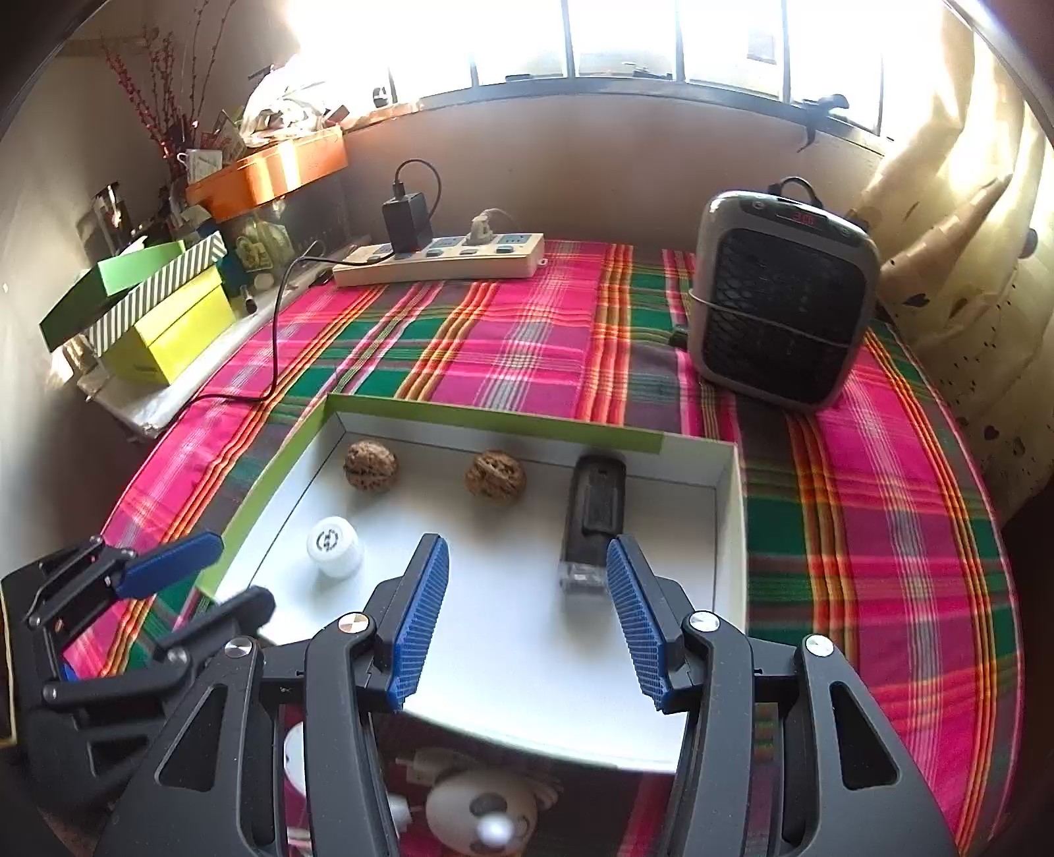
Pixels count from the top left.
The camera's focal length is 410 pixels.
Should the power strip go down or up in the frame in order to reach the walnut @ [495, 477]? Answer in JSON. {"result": "down"}
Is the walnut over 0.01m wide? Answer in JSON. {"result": true}
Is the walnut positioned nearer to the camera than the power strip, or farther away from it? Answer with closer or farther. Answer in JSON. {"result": "closer"}
